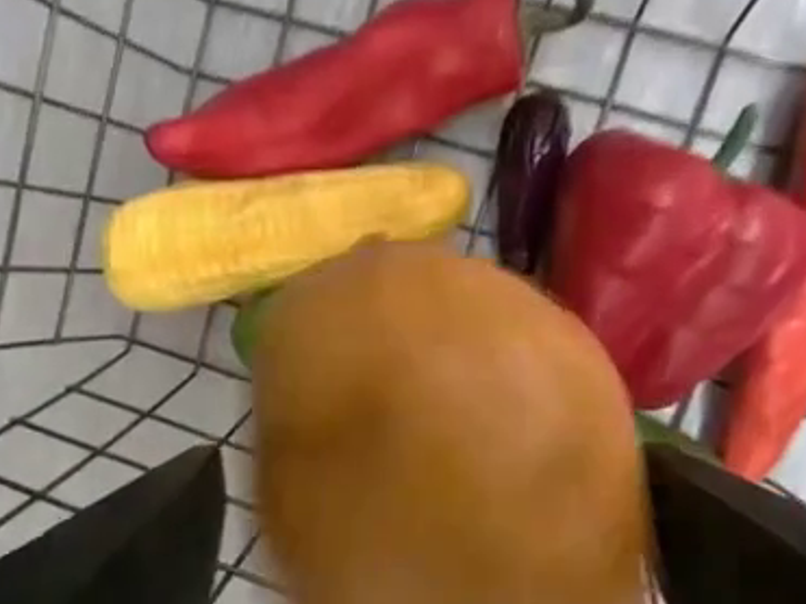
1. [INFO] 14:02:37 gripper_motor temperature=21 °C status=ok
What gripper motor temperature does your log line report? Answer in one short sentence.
The gripper motor temperature is 21 °C.
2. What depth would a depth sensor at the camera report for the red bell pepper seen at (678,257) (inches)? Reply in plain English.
The range from the camera to the red bell pepper seen at (678,257) is 7.1 inches.
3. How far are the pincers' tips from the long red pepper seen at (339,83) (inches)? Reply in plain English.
The distance separating the long red pepper seen at (339,83) from the fingertips is 5.8 inches.
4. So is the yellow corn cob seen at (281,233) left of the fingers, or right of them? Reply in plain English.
Relative to my fingers, the yellow corn cob seen at (281,233) is on my left.
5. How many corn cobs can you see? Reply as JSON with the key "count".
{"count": 1}
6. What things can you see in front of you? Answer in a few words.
Peppers, corn, a small eggplant, a blurry orange-brown object, a wire basket
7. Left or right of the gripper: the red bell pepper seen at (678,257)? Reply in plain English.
With respect to the fingers, the red bell pepper seen at (678,257) is located on the right.
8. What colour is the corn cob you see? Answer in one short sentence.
The corn cob is yellow.
